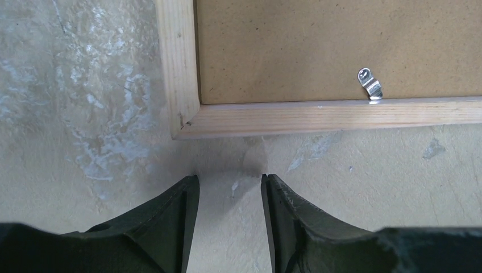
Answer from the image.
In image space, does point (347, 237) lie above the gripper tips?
no
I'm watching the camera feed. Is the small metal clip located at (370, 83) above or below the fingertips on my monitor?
above
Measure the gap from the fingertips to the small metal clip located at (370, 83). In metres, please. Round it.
0.10 meters
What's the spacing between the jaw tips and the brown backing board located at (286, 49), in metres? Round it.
0.08 meters
